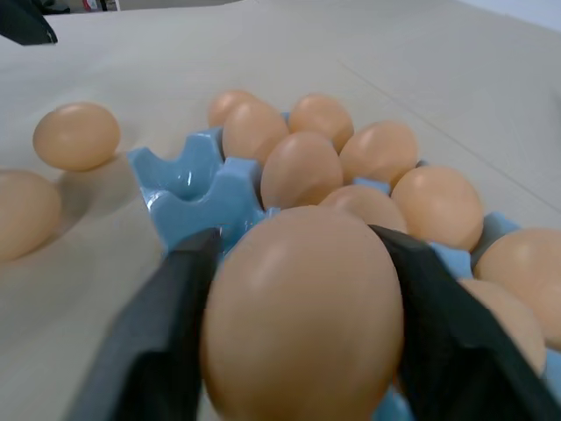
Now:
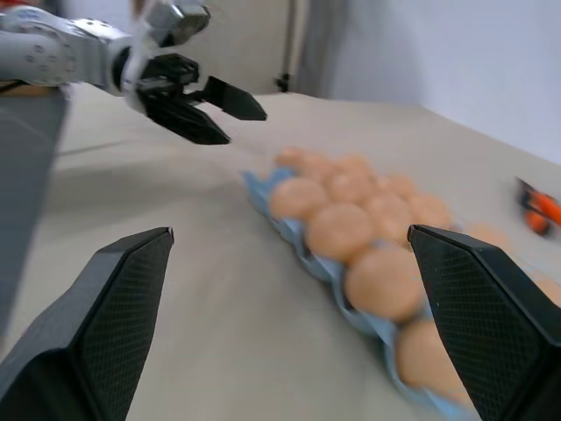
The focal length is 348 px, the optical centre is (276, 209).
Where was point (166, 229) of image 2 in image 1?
on the gripper
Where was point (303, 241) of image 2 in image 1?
hidden
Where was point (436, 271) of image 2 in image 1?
on the gripper
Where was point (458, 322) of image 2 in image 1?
on the gripper
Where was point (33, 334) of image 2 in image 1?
on the gripper
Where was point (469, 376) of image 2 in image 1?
on the gripper
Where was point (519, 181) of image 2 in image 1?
out of view
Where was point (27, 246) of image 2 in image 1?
out of view
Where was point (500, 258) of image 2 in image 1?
on the gripper
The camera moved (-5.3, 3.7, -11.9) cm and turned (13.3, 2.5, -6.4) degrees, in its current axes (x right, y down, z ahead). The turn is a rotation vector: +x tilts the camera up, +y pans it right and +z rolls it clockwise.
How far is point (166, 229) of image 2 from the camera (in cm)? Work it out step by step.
In image 1: it moves with the camera, so can't triangulate
Depth by eye ≈ 9.8 cm
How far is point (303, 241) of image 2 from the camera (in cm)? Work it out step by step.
In image 1: hidden, so can't triangulate
Depth by eye ≈ 23.6 cm
